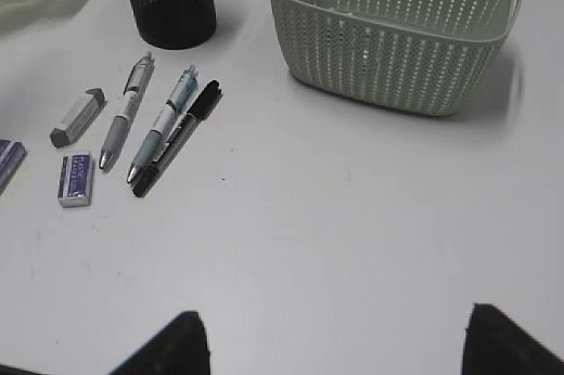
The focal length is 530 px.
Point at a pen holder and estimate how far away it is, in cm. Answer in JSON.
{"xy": [172, 14], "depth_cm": 49.5}
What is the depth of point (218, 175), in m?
0.435
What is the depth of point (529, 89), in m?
0.520
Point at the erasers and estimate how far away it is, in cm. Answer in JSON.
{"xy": [77, 177], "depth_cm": 41.1}
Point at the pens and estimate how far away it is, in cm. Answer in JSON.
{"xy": [163, 123], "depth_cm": 45.1}
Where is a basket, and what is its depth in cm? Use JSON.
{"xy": [397, 46], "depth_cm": 42.2}
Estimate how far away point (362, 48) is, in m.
0.434
